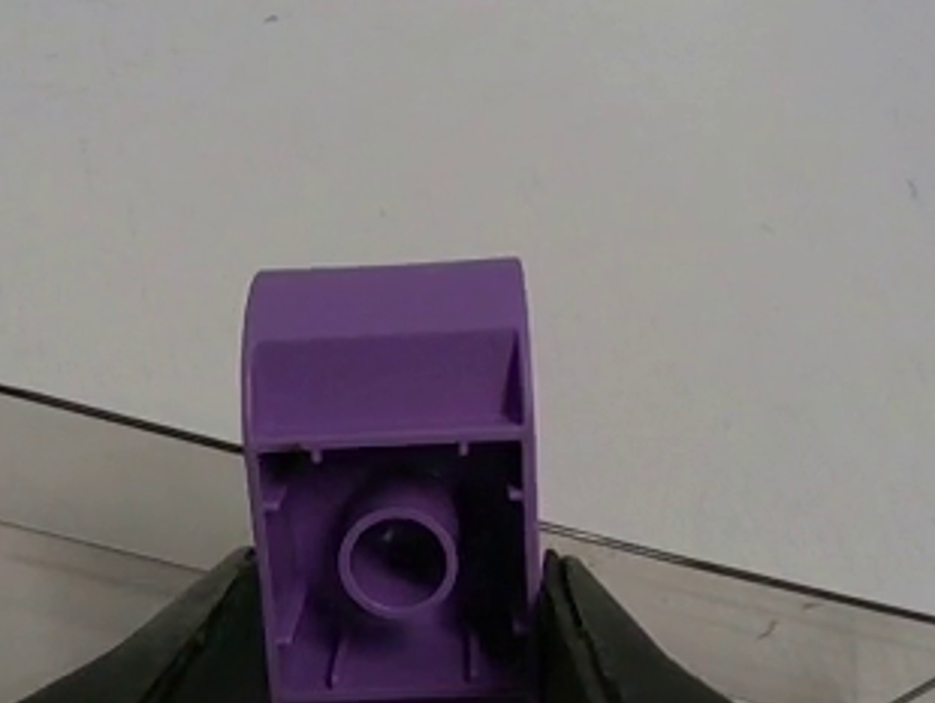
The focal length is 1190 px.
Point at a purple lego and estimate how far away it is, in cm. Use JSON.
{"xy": [384, 375], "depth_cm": 12.8}
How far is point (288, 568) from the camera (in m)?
0.139
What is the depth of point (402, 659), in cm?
14.0
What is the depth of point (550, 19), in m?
0.367
